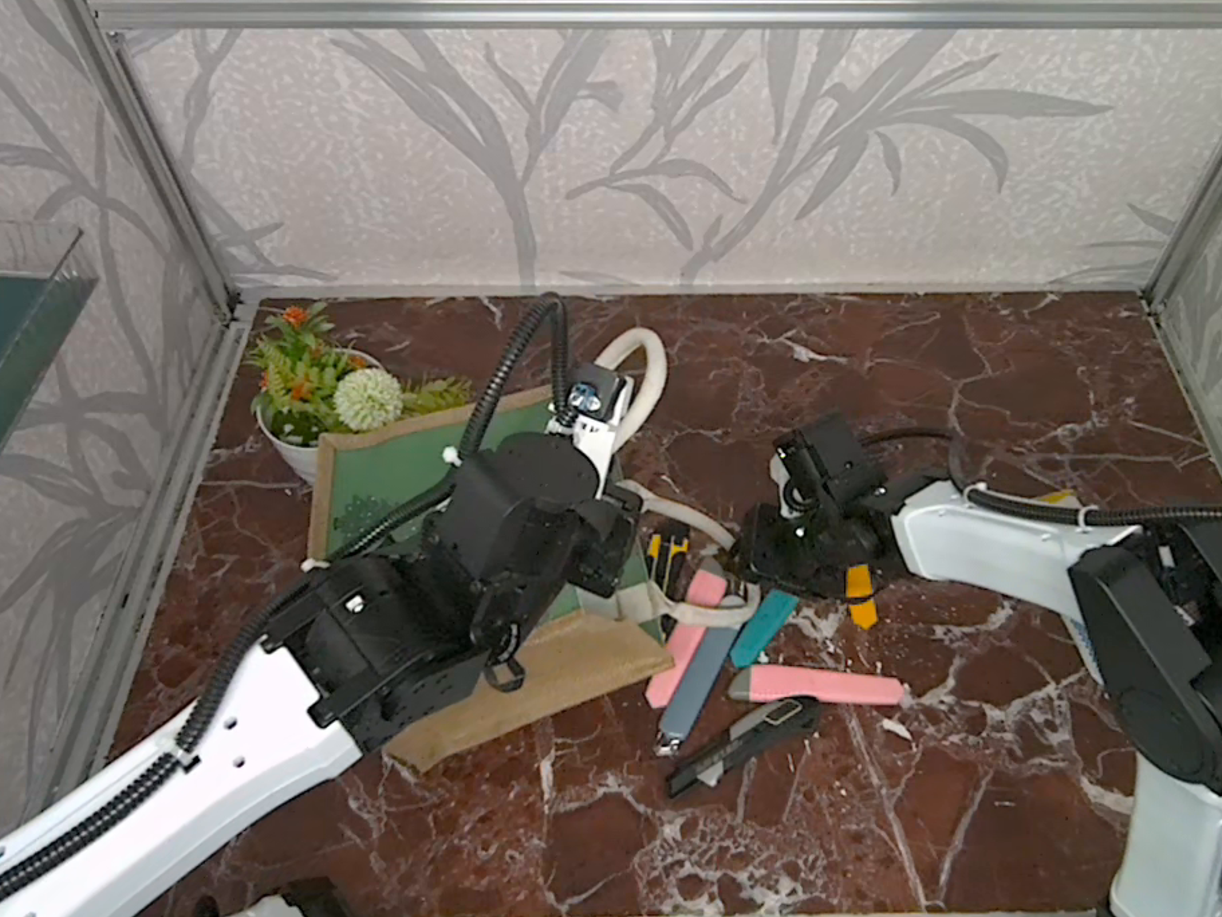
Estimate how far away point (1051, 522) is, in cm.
59.7
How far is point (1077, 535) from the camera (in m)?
0.57
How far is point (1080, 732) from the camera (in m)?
0.89
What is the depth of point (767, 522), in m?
0.88
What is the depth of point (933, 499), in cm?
69.9
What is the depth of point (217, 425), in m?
1.12
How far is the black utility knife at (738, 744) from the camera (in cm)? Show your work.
True size ≈ 15.3 cm
Endpoints: (663, 790), (812, 698)
Size in the image = √((812 − 663)² + (790 − 698)²) = 175 px
Focal length ≈ 990 px
Depth = focal length × true size ÷ size in the image = 990 × 15.3 ÷ 175 = 86.6 cm
